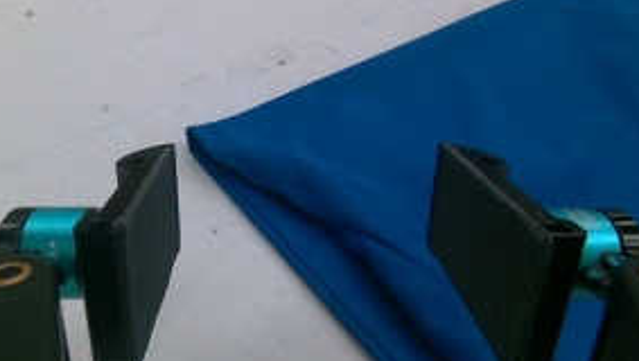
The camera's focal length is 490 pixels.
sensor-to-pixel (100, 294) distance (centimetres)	7.4
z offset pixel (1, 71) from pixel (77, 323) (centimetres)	7.6
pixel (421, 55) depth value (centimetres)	28.2
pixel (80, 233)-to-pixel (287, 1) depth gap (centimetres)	24.0
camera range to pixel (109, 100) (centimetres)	22.5
